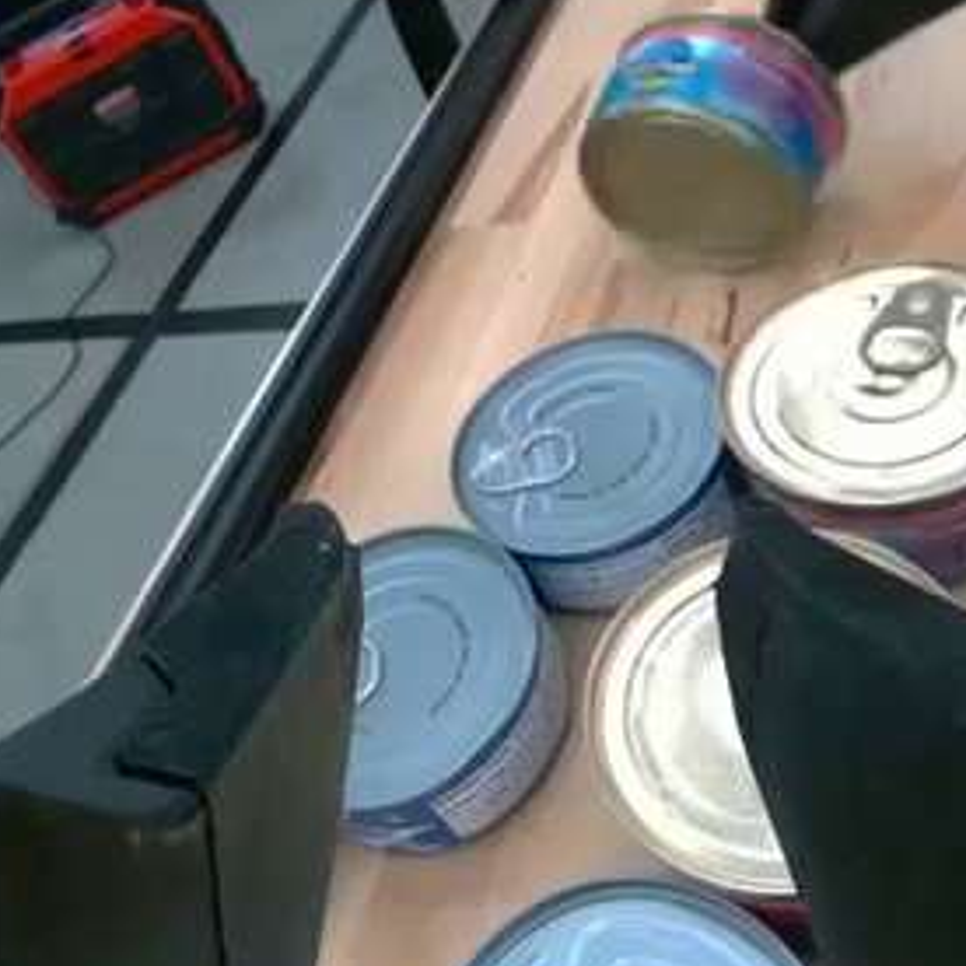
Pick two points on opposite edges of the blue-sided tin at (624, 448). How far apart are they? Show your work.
Real size ≈ 7.8 cm
Edges: (488, 536), (712, 393)
Size in the image = √((712 − 488)² + (536 − 393)²) = 266 px
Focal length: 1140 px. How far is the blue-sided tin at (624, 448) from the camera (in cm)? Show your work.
Distance from the camera = focal length × real size ÷ size in the image = 1140 × 7.8 ÷ 266 = 33.4 cm
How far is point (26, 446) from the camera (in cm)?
211.6
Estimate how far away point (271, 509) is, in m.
0.418
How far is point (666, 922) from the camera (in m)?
0.231
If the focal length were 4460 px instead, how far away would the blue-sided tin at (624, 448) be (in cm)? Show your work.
Distance from the camera = focal length × real size ÷ size in the image = 4460 × 7.8 ÷ 266 = 130.8 cm
